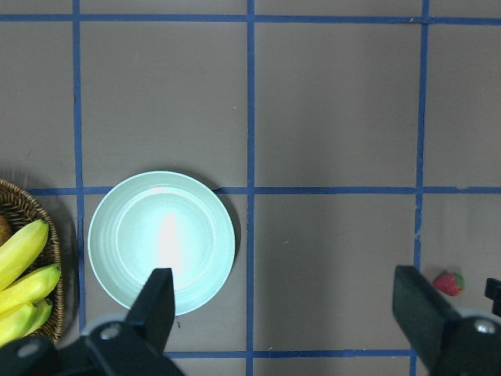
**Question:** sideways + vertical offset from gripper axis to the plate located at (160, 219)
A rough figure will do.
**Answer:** 15 cm to the left, then 8 cm down

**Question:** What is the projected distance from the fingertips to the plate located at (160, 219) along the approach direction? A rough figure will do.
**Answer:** roughly 34 cm

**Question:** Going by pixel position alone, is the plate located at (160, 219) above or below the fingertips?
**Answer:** above

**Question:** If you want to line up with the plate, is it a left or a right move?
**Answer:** left

